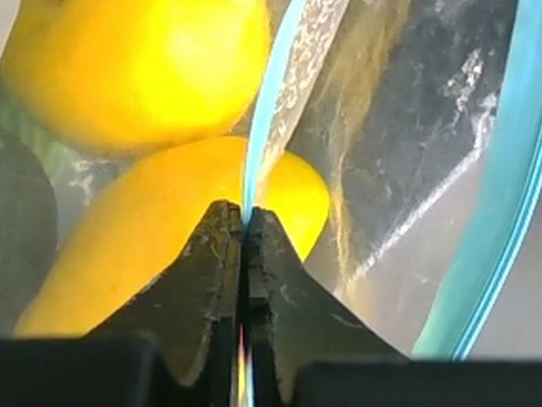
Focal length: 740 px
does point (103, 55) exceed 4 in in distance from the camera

Yep

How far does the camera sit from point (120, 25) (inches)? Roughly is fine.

Approximately 7 in

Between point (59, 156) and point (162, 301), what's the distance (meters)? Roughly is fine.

Approximately 0.11 m

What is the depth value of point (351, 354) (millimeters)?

Approximately 80 mm

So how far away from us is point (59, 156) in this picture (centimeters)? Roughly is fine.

Approximately 19 cm

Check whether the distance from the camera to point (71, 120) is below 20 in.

Yep

